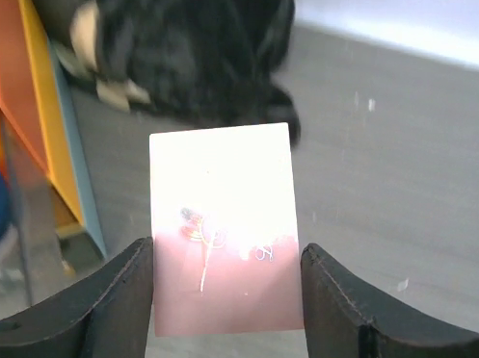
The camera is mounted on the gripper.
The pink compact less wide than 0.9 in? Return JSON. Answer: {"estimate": false}
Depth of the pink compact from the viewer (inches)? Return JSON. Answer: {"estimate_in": 5.7}
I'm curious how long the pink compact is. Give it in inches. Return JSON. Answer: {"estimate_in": 2.8}
